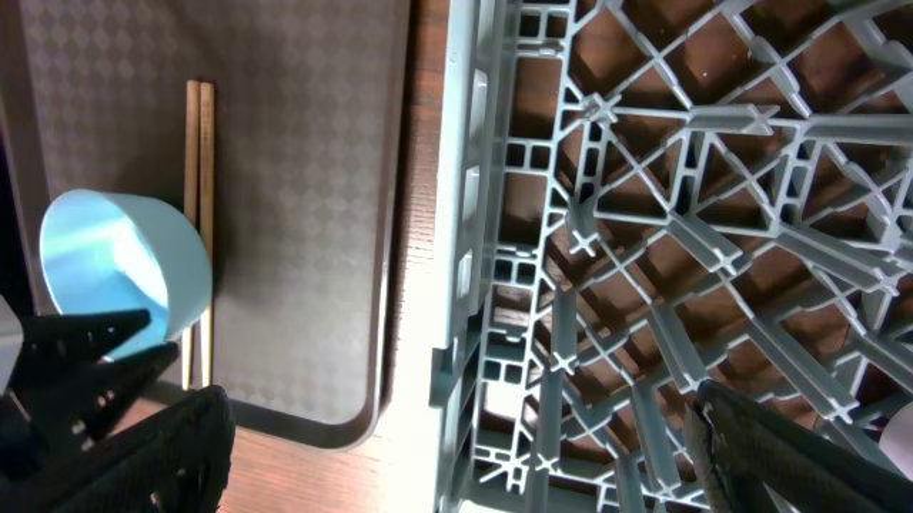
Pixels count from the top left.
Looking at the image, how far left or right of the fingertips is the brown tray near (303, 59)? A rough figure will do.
Left: 93 mm

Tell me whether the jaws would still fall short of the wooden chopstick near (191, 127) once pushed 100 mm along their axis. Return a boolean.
True

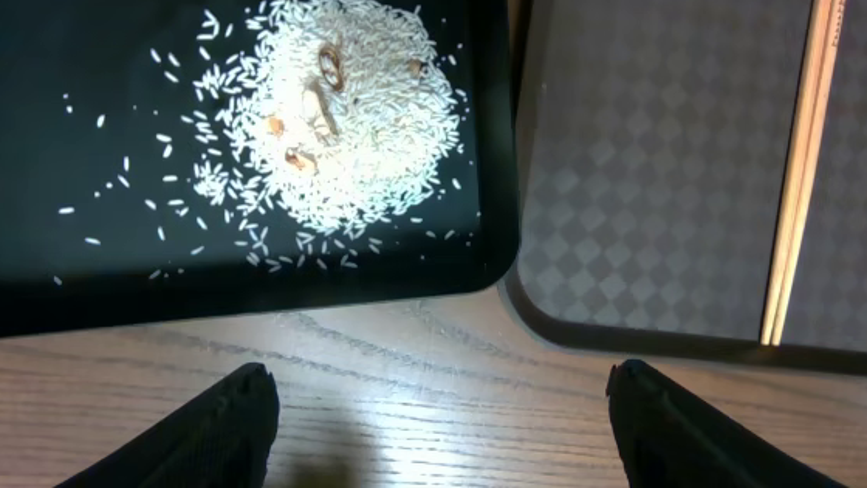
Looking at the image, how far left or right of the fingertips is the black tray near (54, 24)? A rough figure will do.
Left: 182 mm

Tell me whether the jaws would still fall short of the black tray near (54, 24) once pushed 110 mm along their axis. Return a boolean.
True

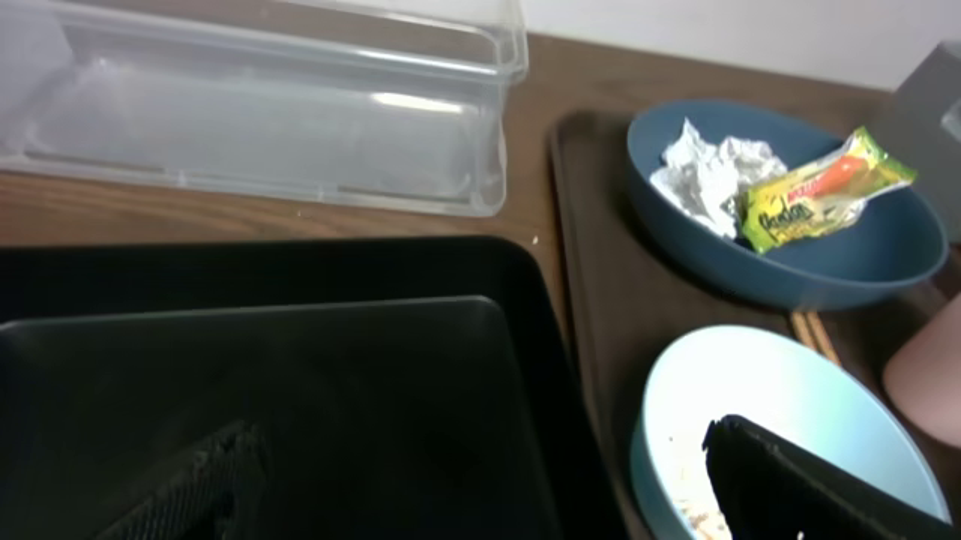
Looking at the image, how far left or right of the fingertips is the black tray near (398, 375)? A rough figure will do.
Left: 42 mm

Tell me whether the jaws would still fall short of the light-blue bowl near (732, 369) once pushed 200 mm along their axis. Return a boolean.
False

